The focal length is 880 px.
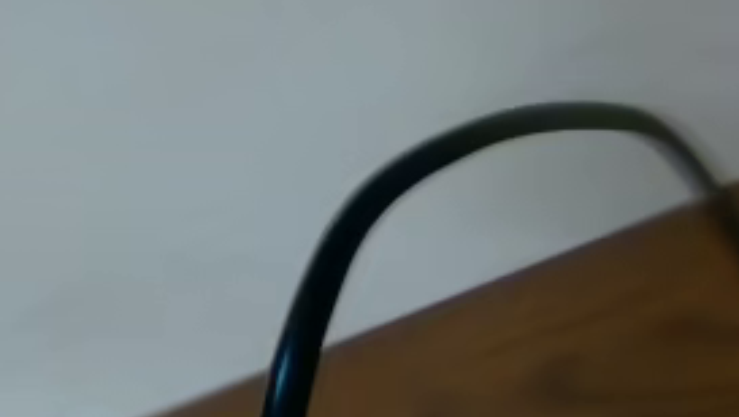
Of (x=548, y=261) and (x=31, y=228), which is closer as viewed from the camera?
(x=31, y=228)

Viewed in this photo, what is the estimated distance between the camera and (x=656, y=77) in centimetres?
47.6

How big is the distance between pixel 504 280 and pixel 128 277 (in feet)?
0.775

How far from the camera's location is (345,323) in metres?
0.575

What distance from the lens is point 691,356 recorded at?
0.502 m

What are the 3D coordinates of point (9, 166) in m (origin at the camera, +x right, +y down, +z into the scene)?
(-0.183, -0.021, 0.428)

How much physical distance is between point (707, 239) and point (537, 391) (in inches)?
5.19

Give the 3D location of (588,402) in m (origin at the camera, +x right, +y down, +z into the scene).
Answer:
(0.120, 0.109, 0.508)

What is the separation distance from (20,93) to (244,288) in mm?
188

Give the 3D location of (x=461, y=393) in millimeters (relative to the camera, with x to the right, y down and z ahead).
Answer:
(54, 113, 539)

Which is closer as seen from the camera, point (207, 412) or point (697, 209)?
point (697, 209)

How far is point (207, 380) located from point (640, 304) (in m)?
0.280

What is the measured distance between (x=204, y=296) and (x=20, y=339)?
0.121 m

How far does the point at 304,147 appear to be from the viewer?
1.505ft

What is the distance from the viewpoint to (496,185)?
0.508m

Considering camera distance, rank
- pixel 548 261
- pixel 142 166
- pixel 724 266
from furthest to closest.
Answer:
1. pixel 548 261
2. pixel 724 266
3. pixel 142 166

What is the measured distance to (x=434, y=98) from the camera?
17.92 inches

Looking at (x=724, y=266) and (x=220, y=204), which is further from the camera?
(x=724, y=266)

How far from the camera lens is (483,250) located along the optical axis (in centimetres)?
54.8

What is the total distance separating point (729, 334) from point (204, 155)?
11.74 inches

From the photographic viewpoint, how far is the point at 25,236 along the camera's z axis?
0.465 metres

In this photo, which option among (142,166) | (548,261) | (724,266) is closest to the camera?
(142,166)

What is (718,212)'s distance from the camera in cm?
54.5
